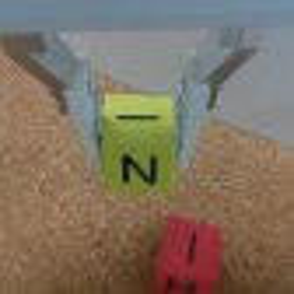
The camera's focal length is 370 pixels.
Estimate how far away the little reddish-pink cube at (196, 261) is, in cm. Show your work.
Real size: about 3.1 cm
Edges: (163, 253), (218, 267)
Apparent size = sqrt((218 - 163)^2 + (267 - 253)^2) = 57 px
Depth = focal length * real size / apparent size = 370 * 3.1 / 57 = 20.1 cm
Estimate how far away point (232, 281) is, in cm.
23.6
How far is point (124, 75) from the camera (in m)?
0.36
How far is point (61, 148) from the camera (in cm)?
28.8
